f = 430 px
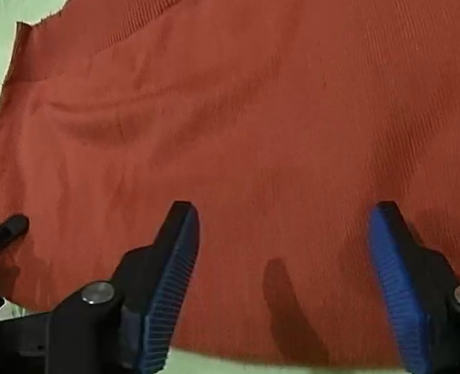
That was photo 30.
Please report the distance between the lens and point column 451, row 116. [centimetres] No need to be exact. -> ~13 centimeters
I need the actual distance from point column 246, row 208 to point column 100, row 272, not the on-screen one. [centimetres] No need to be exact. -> ~12 centimeters
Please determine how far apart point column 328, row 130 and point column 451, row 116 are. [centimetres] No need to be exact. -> ~5 centimeters
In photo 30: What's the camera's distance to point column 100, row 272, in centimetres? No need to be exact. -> ~27 centimeters
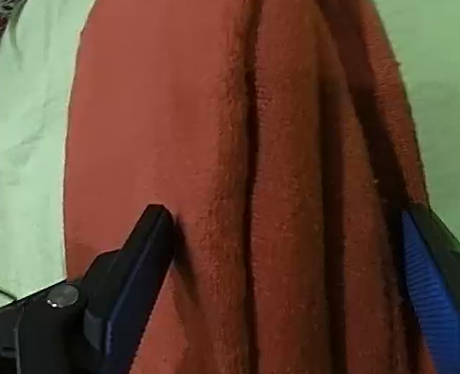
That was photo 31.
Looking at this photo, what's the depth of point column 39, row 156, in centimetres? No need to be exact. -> ~44 centimeters
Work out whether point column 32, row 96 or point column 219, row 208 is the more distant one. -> point column 32, row 96
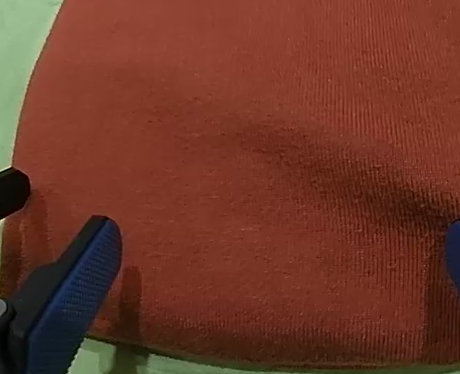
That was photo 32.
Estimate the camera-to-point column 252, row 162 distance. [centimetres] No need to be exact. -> ~15 centimeters
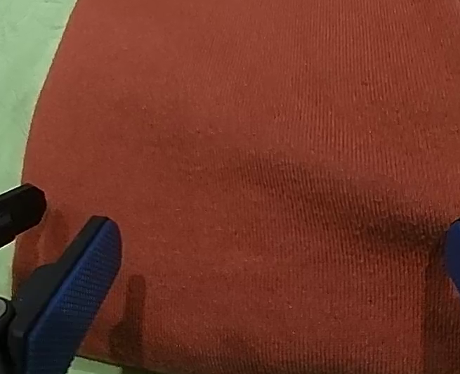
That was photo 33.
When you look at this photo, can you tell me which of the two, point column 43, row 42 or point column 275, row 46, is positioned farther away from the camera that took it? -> point column 43, row 42
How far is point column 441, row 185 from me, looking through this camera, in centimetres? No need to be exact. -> ~13 centimeters
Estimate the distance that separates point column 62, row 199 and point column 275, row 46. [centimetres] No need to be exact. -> ~12 centimeters
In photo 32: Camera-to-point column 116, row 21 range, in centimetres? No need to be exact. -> ~20 centimeters
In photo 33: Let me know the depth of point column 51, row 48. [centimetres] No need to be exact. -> ~31 centimeters
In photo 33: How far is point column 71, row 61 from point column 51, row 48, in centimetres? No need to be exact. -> ~11 centimeters
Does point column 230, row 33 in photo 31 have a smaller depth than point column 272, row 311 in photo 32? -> yes
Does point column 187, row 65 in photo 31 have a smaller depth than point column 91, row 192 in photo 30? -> yes
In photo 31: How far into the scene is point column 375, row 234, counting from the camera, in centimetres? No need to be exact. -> ~10 centimeters
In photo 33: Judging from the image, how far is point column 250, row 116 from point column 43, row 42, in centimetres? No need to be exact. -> ~24 centimeters
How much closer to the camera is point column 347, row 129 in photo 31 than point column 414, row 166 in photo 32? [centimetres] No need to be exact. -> 2 centimeters
